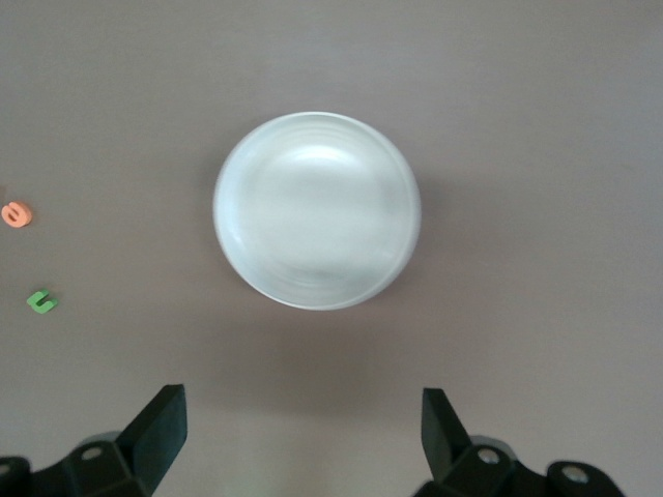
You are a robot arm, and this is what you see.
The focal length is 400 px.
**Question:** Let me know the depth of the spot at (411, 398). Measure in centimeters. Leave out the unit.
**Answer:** 47.9

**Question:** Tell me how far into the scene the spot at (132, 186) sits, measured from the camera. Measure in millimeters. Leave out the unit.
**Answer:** 414

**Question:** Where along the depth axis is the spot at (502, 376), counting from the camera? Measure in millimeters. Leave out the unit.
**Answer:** 467

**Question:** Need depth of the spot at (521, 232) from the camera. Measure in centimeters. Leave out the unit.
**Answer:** 41.8

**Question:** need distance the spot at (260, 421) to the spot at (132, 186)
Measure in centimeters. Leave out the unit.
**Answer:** 31.4

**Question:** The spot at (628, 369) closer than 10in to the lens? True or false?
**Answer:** False.

